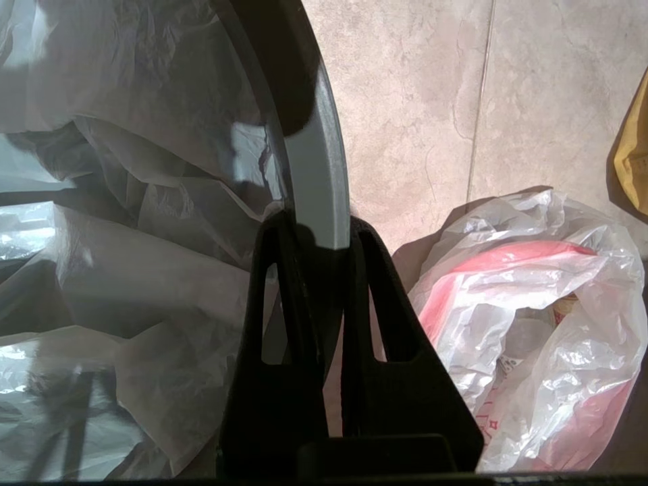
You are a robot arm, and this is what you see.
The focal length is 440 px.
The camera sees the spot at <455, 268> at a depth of 0.390 m.
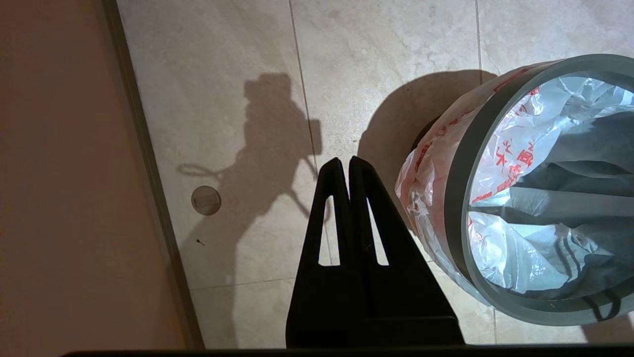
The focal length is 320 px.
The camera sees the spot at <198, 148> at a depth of 0.629 m.
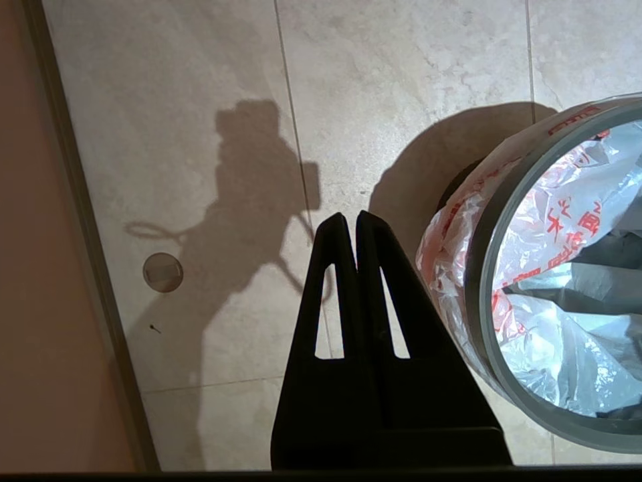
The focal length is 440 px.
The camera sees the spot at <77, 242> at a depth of 0.588 m.
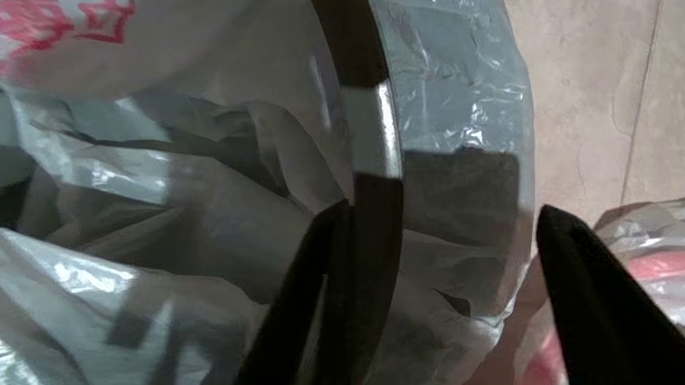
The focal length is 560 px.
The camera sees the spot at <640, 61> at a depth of 0.443 m.
